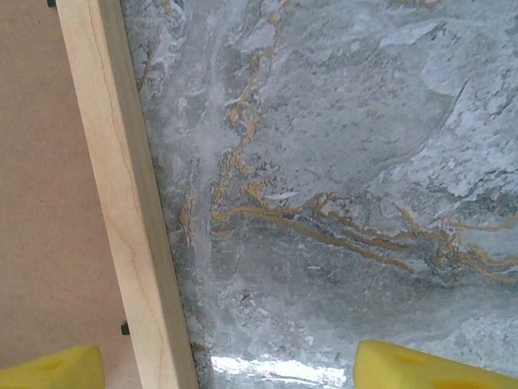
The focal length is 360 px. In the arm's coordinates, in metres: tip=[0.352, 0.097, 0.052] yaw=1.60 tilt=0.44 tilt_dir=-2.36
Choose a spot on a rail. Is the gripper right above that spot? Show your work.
Rail: at (126, 214)
Where the gripper would land: (259, 310)
Error right in the image ≈ -0.043 m
Error up in the image ≈ 0.035 m
Image right, in the arm's axes = (cos(yaw), sin(yaw)) = (cos(1.60), sin(1.60)) = (-0.029, 1.000)
Image up, in the arm's axes = (-sin(yaw), cos(yaw)) = (-1.000, -0.029)
Move = error right * image right + error up * image up = -0.043 * (-0.029, 1.000) + 0.035 * (-1.000, -0.029) = (-0.034, -0.044) m
New position = tip + move = (0.352, 0.097) + (-0.034, -0.044) = (0.318, 0.053) m
Length of the move = sqrt((-0.034)^2 + (-0.044)^2) = 0.056 m
Lined up (within 0.02 m)? 0.056 >= 0.02, so no
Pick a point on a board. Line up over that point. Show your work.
Board: at (8, 186)
Where the gripper would land: (259, 310)
Error right in the image ≈ -0.101 m
Error up in the image ≈ 0.045 m
Image right, in the arm's axes = (cos(yaw), sin(yaw)) = (cos(1.60), sin(1.60)) = (-0.029, 1.000)
Image up, in the arm's axes = (-sin(yaw), cos(yaw)) = (-1.000, -0.029)
Move = error right * image right + error up * image up = -0.101 * (-0.029, 1.000) + 0.045 * (-1.000, -0.029) = (-0.042, -0.102) m
New position = tip + move = (0.352, 0.097) + (-0.042, -0.102) = (0.310, -0.005) m
Length of the move = sqrt((-0.042)^2 + (-0.102)^2) = 0.110 m
Lined up before moving (within 0.02 m)? 0.110 >= 0.02, so no
